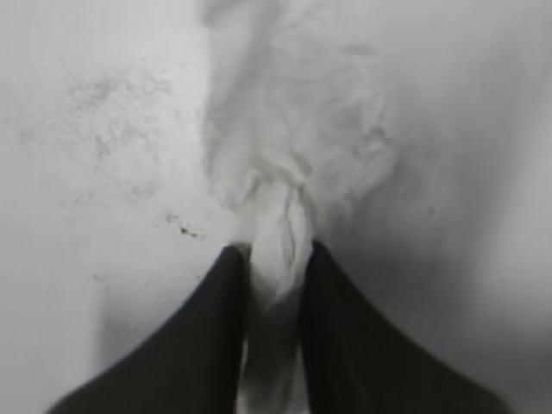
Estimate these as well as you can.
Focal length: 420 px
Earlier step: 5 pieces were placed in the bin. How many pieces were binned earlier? 5 pieces.
distance camera the point at column 489, row 153 10.5 cm.
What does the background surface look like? Pale grey with dark specks.
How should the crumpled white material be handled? Grip it gently and lift slowly, as it looks thin and could tear.
Could you estimate how far the wad at column 294, row 146 is from the camera? Roughly 10.2 cm.
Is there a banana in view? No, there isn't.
